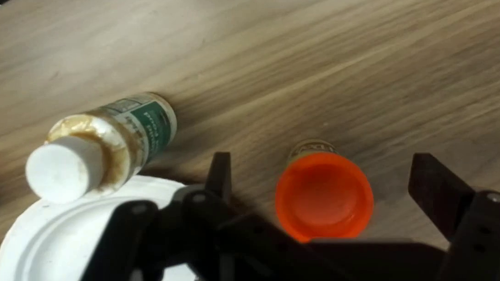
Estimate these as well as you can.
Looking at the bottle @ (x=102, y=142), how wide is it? 1.6 in wide.
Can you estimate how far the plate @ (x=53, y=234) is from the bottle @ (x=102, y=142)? About 5.4 in, straight-line.
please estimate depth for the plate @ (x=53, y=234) It's roughly 9.5 in from the lens.
